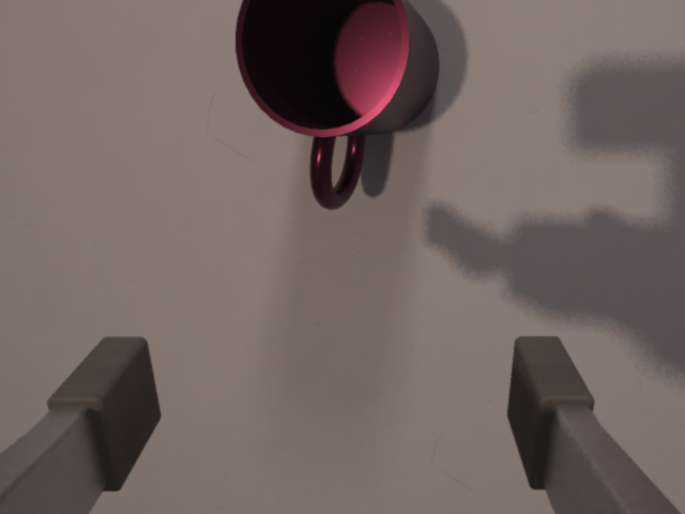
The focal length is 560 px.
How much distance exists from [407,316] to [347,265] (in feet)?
0.158

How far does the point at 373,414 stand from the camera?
36.0 centimetres

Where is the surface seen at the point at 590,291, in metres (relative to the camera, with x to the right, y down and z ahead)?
(0.139, 0.020, 0.303)

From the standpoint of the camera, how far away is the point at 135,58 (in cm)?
35.2

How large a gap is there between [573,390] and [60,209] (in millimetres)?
381

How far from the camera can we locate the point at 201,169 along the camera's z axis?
1.167 ft

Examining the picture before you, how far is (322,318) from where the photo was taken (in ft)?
1.164

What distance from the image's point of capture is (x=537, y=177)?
298 millimetres

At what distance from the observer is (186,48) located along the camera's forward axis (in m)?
0.341

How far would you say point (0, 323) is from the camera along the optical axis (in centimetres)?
43.1

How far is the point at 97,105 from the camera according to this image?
36.7 cm

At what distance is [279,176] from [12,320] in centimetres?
24.0

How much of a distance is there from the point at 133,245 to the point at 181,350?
7.8cm

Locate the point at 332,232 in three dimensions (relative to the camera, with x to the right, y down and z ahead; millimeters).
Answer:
(-6, -15, 340)
